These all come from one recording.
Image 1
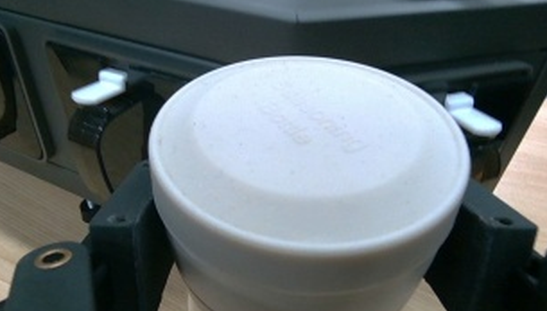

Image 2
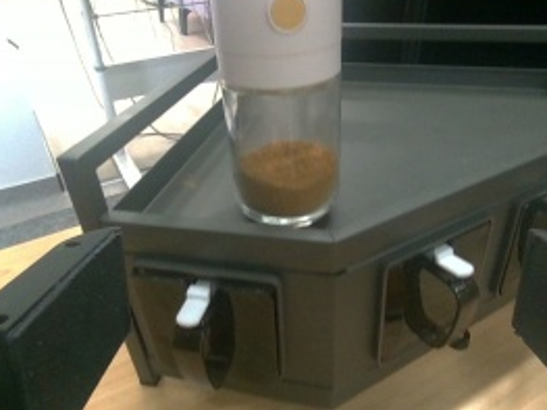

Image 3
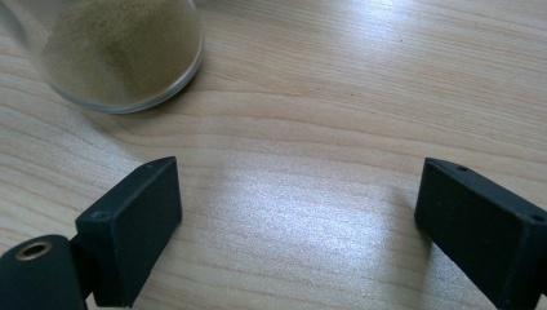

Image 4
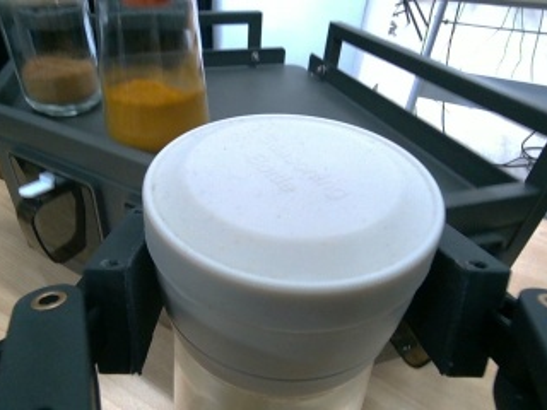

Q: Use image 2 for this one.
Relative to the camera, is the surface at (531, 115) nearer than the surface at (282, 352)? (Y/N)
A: N
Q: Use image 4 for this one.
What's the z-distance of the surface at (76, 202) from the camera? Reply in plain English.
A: Around 0.231 metres.
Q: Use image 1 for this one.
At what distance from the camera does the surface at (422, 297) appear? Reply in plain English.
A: Looks like 0.220 metres.
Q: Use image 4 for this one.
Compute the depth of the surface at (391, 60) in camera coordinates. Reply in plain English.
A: 0.295 metres or so.
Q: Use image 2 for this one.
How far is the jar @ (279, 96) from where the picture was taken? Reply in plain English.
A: 0.203 metres.
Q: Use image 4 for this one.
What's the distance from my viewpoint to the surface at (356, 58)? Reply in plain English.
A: The camera is 1.673 metres from the surface at (356, 58).
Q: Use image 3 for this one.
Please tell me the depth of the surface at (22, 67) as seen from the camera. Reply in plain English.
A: 0.135 metres or so.
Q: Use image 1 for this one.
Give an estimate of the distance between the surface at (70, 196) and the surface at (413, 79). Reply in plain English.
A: I'd say 0.228 metres.
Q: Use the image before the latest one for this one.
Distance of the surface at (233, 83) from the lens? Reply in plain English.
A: Close to 0.130 metres.
